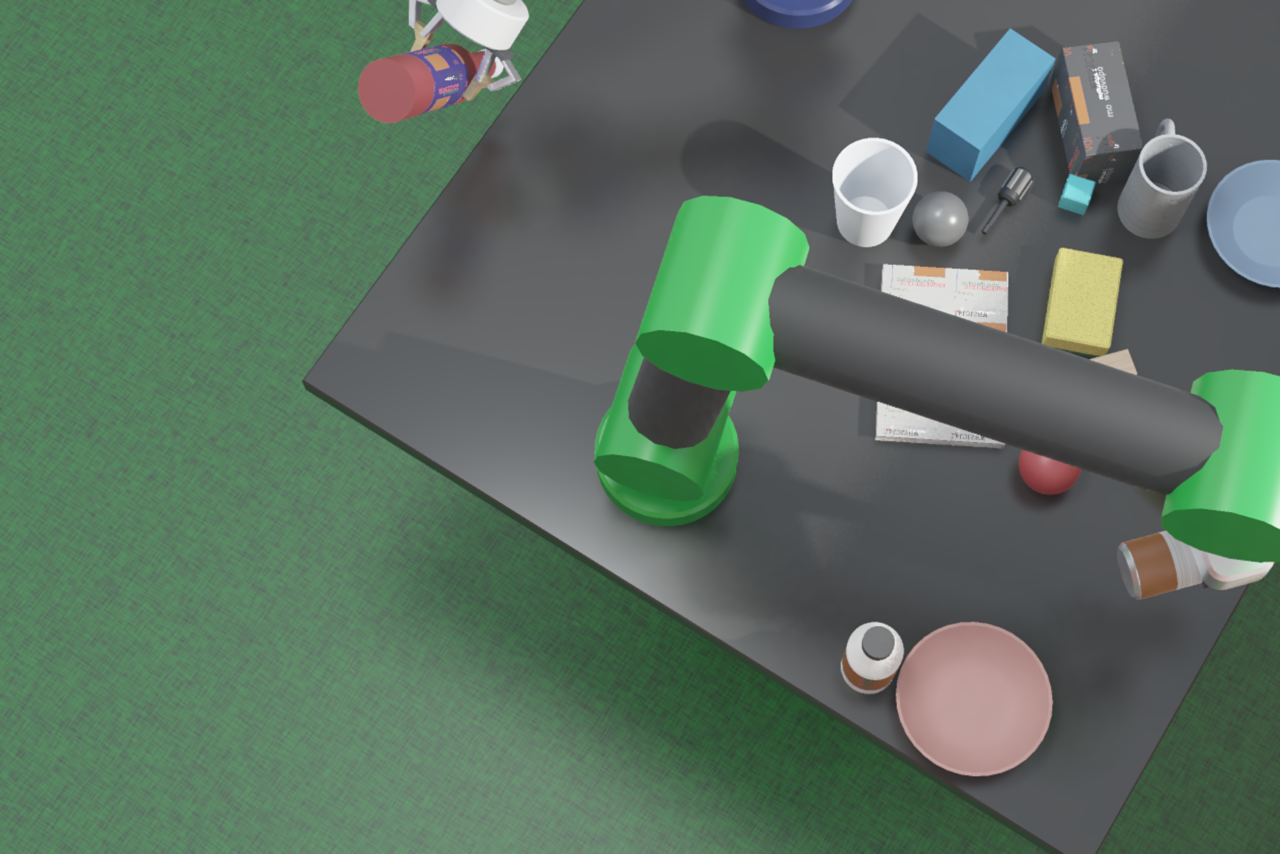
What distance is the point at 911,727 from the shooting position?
1.95 m

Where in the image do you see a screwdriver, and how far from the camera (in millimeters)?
(1010,193), 2133 millimeters

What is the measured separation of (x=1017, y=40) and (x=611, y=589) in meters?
1.01

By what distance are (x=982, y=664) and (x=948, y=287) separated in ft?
1.28

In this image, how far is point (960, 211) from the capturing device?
6.877 feet

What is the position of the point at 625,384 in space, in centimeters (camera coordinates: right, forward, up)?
(-1.4, 194.1, 4.0)

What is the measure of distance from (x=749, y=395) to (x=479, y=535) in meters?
0.84

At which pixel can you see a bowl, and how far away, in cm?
[974, 699], 198.0 cm

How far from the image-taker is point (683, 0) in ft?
7.34

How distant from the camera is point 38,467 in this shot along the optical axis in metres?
2.88

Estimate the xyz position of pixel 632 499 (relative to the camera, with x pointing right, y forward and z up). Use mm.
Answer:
(-7, 2018, -71)

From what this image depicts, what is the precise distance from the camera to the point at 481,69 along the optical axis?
2011mm

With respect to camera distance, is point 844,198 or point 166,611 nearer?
point 844,198

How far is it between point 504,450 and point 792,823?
2.856 ft

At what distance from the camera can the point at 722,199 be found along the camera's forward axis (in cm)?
160.0

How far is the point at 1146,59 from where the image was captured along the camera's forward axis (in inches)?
86.87

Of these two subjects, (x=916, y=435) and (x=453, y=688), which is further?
(x=453, y=688)

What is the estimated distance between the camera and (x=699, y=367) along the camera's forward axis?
1624 millimetres

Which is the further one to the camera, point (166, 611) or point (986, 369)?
point (166, 611)
